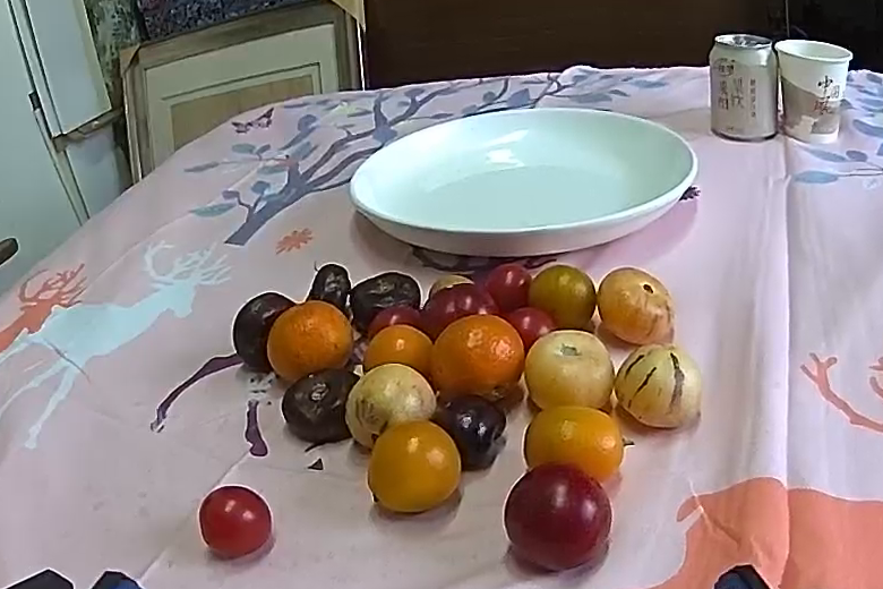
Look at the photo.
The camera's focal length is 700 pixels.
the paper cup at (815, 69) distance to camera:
48.8 cm
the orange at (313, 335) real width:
4.5 cm
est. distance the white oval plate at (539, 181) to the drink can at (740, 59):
22.2 cm
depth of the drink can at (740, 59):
51.9 cm
